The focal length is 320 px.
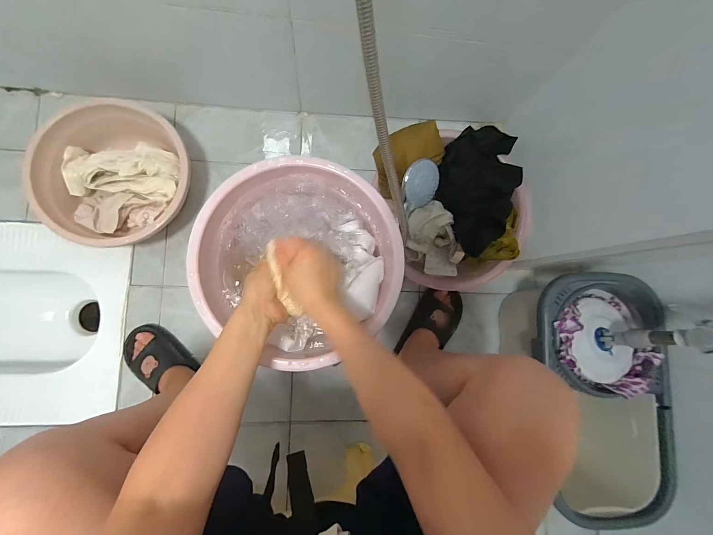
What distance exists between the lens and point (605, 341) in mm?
623

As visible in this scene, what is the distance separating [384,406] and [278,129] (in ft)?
2.31

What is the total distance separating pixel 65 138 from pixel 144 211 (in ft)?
0.69

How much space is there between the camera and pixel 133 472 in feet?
0.97

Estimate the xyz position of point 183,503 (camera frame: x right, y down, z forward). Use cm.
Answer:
(-15.0, 20.4, 28.2)

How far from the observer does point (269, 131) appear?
31.34 inches

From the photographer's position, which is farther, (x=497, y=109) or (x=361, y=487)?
(x=497, y=109)

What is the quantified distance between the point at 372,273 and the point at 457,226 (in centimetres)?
24.6

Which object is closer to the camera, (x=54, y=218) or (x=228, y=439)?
(x=228, y=439)

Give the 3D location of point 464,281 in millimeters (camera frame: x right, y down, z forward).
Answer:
(233, 28, 704)

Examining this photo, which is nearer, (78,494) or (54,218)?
(78,494)

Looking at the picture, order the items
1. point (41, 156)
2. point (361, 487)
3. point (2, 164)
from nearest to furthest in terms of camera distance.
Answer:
point (361, 487), point (41, 156), point (2, 164)

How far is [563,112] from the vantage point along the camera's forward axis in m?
0.63

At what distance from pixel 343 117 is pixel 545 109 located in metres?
0.44

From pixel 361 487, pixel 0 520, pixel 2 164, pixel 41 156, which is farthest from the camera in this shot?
pixel 2 164

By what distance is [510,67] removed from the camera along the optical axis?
67.1 cm

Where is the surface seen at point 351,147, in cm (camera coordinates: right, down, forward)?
(-1.2, -30.7, 81.5)

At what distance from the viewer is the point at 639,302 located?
2.097ft

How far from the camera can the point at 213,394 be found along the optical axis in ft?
1.12

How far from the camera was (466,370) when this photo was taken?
42.1cm

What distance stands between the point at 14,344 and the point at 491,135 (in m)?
1.33

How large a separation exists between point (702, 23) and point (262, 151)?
2.612 feet

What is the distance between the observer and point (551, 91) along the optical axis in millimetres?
641
